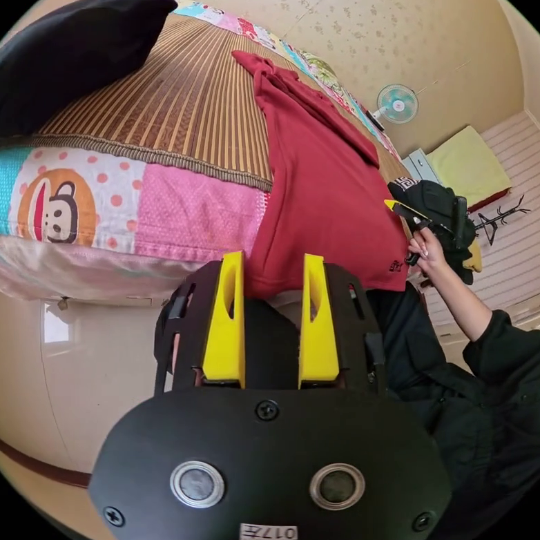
From where this photo was taken, how far away is the spot at x=243, y=216? A rough figure will do.
Answer: about 0.20 m
Which is closest to the camera between the spot at x=382, y=128 and the spot at x=358, y=140?
Answer: the spot at x=358, y=140
Depth estimate for the spot at x=311, y=134, please. A rough figure will do.
Answer: about 0.35 m
